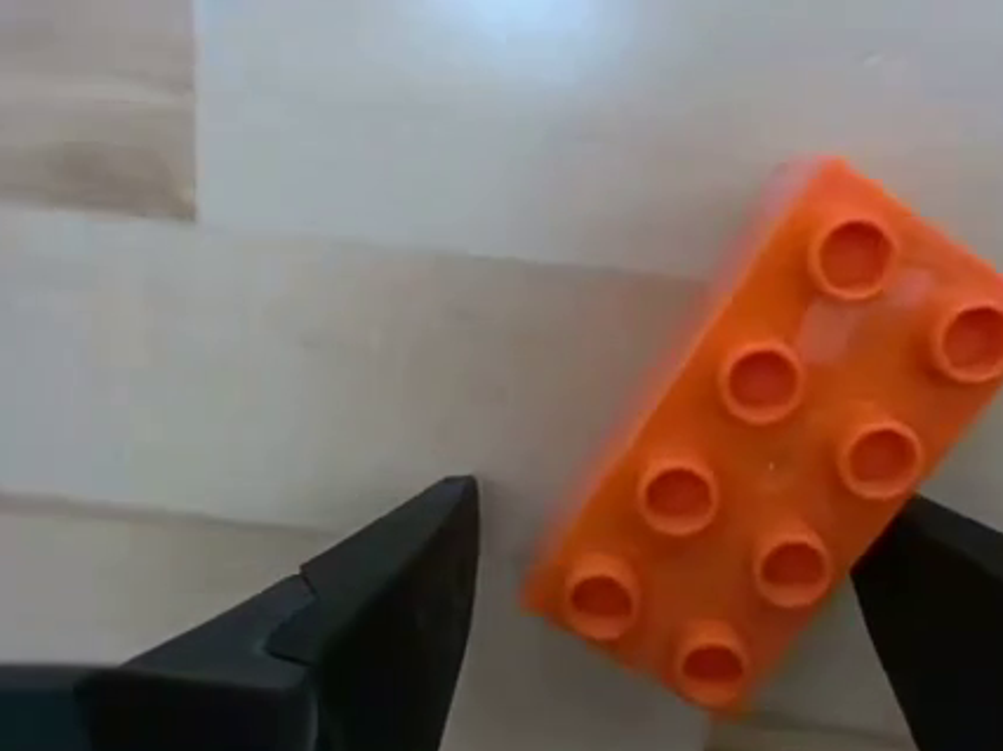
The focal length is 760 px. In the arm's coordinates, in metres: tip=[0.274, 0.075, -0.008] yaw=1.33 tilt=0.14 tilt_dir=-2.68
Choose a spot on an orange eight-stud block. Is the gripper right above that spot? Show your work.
Orange eight-stud block: at (785, 434)
Going straight down, the gripper lands at: (662, 512)
Gap right in the picture ≈ 0.013 m
Gap up in the picture ≈ 0.020 m
Picture right, in the arm's axes = (cos(yaw), sin(yaw)) = (cos(1.33), sin(1.33)) = (0.238, 0.971)
Picture up, in the arm's axes = (-sin(yaw), cos(yaw)) = (-0.971, 0.238)
Move = gap right × picture right + gap up × picture up = 0.013 × (0.238, 0.971) + 0.020 × (-0.971, 0.238) = (-0.016, 0.017) m
Goal = tip + move = (0.274, 0.075) + (-0.016, 0.017) = (0.258, 0.092) m
Length of the move = √((-0.016)² + 0.017²) = 0.023 m
Lined up (within 0.02 m)? 0.023 ≥ 0.02, so no
